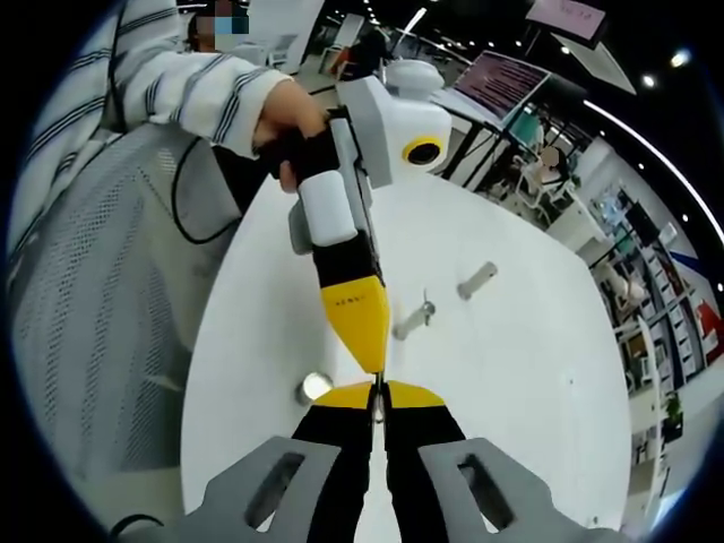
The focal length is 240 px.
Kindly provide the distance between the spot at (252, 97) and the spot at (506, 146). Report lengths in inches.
about 96.1 inches

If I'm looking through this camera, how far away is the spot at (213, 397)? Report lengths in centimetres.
about 15.1 centimetres

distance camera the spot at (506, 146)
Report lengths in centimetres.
about 180.2 centimetres

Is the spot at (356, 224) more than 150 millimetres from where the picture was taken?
no

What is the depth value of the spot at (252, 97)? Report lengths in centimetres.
about 11.9 centimetres

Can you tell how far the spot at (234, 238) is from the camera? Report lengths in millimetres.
about 245 millimetres

